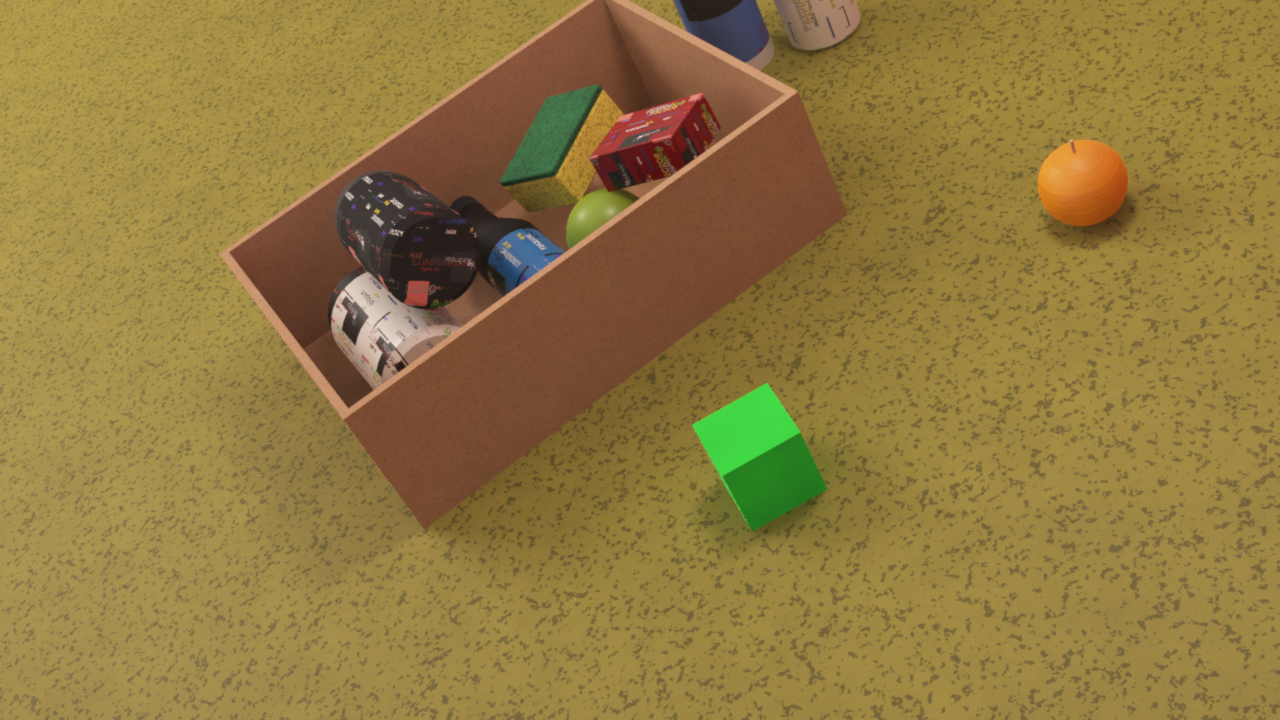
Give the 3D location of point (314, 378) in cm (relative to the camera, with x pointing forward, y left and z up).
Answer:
(114.4, 23.1, -1.3)

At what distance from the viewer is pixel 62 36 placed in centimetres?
216.5

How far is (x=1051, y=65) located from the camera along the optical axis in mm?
1272

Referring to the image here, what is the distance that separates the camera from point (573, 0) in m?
1.666

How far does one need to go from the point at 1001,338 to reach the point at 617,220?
0.278 m

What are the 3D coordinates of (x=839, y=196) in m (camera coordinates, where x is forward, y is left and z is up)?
(1.226, -0.152, 0.125)

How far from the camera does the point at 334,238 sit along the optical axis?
4.470ft

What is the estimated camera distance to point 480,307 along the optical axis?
133.5cm

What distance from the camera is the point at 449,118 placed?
1.366 meters

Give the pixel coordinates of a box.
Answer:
(655, 142)

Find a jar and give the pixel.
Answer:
[407, 239]

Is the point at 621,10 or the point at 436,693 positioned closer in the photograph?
the point at 436,693

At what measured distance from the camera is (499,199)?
142.5 cm

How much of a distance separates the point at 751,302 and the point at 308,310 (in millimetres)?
406

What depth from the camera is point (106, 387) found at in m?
1.481

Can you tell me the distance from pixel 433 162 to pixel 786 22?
332 millimetres

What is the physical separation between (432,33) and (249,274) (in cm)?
49.9

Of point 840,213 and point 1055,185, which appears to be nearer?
point 1055,185

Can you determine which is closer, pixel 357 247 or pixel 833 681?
pixel 833 681
